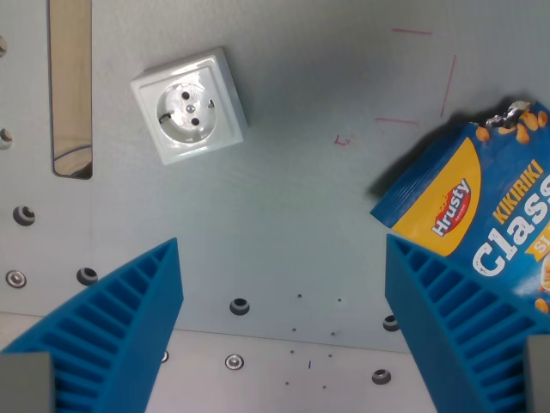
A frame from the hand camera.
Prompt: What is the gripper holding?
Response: Nothing

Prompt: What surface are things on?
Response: They are on a smooth grey surface with holes and screws in it.

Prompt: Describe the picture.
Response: Two blue ribbed gripper fingers are open above a grey surface with a white power socket at the upper left and a blue and yellow snack bag at the right.

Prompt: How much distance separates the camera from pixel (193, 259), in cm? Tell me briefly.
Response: Depth: 45.3 centimeters.

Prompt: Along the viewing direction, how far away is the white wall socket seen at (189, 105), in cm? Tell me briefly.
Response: Maybe 36.5 centimeters.

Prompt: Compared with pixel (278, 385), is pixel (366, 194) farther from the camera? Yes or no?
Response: no

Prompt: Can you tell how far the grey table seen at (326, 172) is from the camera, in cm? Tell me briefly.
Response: 42.2 centimeters from the camera.

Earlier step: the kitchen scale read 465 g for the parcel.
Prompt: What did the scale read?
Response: 465 g

